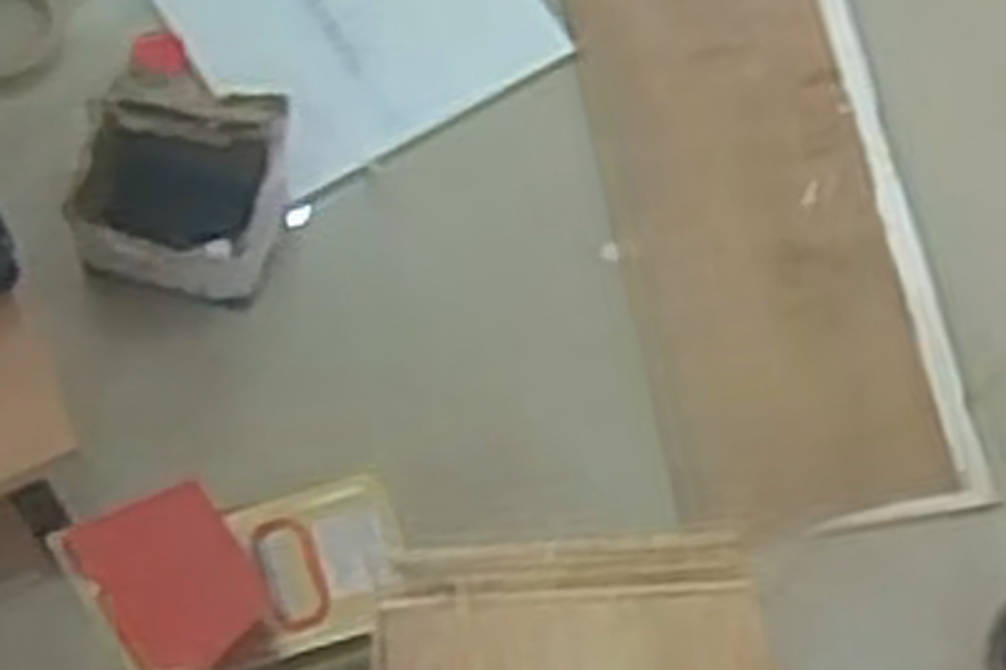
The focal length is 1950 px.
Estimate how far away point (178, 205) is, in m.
1.312
